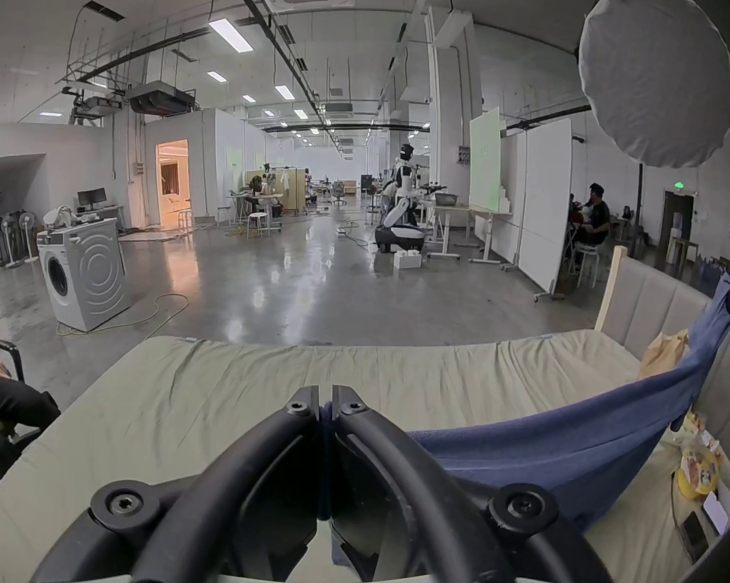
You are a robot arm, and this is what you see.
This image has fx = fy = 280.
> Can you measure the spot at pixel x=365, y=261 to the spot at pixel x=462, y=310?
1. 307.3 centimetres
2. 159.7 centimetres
2
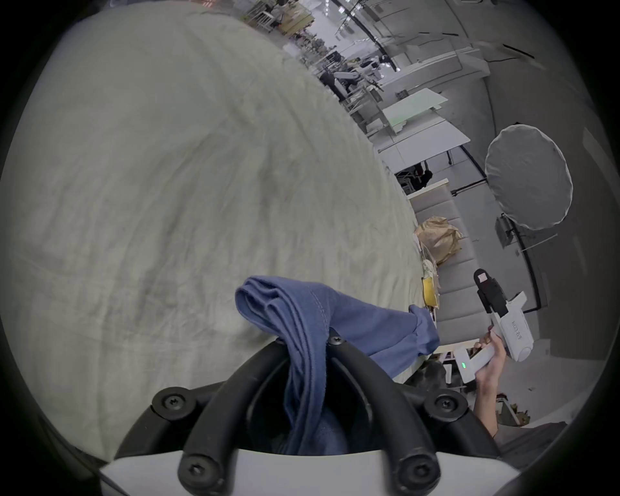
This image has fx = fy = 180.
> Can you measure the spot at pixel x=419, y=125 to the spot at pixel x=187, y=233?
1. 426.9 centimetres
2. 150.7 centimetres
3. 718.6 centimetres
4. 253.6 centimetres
1
